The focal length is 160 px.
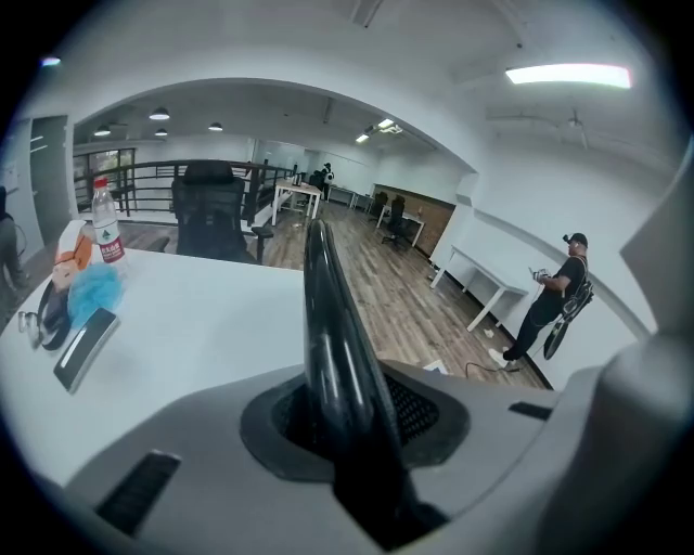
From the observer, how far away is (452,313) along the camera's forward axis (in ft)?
6.84

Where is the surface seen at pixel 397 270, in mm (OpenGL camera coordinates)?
(812, 177, -2744)

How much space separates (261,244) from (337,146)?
245.03 inches

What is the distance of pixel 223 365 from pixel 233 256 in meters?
1.11

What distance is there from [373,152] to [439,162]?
295.3cm

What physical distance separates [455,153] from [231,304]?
3591mm

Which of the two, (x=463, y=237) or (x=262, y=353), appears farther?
(x=463, y=237)

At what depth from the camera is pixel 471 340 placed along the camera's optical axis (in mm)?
1678

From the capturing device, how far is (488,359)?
4.844 ft

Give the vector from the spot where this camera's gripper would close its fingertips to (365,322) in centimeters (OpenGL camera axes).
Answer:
(13.9, -33.2, -137.0)

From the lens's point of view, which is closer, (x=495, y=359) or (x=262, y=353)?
(x=262, y=353)

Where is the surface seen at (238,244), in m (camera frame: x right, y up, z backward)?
(-0.831, 0.271, -1.068)

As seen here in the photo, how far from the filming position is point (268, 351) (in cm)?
25.2

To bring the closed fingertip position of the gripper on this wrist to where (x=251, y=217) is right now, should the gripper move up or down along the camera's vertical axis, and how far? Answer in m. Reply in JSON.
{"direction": "up", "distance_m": 1.035}

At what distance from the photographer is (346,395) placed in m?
0.07

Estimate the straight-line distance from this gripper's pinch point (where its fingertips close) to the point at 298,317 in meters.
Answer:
0.25

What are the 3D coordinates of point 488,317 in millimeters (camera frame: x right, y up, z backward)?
(2435, -640, -2353)

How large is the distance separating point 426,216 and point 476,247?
176.6 centimetres

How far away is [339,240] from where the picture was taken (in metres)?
3.15

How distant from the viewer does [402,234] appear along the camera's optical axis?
3.81m

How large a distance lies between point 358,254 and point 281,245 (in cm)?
127.4

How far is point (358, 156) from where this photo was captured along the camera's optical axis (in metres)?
5.35

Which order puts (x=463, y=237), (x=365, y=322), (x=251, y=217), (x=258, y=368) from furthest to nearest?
1. (x=463, y=237)
2. (x=251, y=217)
3. (x=365, y=322)
4. (x=258, y=368)

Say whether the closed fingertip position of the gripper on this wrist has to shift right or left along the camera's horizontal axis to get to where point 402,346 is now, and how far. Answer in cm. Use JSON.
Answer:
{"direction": "right", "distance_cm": 45.8}

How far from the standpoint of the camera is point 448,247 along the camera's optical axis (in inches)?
126.33

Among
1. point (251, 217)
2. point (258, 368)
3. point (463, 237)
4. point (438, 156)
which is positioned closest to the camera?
point (258, 368)

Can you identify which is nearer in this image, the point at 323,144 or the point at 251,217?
the point at 251,217
